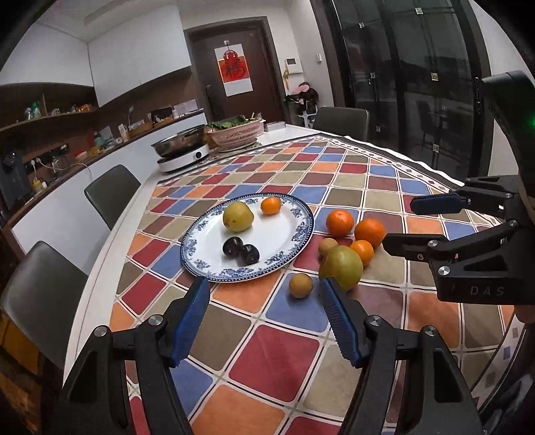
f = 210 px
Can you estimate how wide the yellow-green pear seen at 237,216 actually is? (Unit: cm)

It's about 4.9 centimetres across.

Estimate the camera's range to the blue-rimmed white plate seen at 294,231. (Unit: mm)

Somewhere near 302 millimetres.

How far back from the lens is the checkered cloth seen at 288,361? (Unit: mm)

The depth is 161 millimetres.

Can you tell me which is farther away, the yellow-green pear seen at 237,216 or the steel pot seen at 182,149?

The steel pot is deeper.

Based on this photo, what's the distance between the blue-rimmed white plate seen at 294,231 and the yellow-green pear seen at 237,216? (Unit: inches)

I get 3.5 inches.

